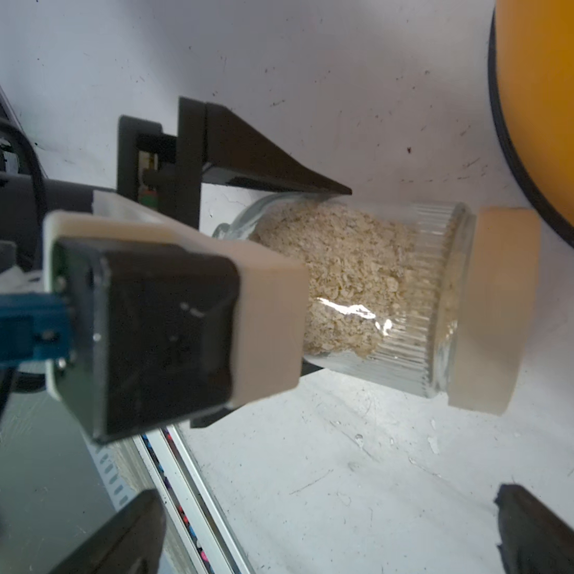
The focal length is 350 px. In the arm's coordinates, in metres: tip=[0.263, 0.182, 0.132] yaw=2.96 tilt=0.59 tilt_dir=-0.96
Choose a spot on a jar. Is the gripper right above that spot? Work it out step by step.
Jar: pixel (383, 255)
Where the gripper would land: (419, 388)
Error right in the image ≈ -0.002 m
Error up in the image ≈ 0.067 m
Image right, in the arm's axes = (cos(yaw), sin(yaw)) = (cos(2.96), sin(2.96)) = (-0.984, 0.181)
Image up, in the arm's axes = (-sin(yaw), cos(yaw)) = (-0.181, -0.984)
Move = error right × image right + error up × image up = -0.002 × (-0.984, 0.181) + 0.067 × (-0.181, -0.984) = (-0.010, -0.066) m
Target = tip + move = (0.263, 0.182) + (-0.010, -0.066) = (0.253, 0.116) m
Length of the move = √((-0.010)² + (-0.066)²) = 0.067 m
Lined up (within 0.02 m)? 0.067 ≥ 0.02, so no
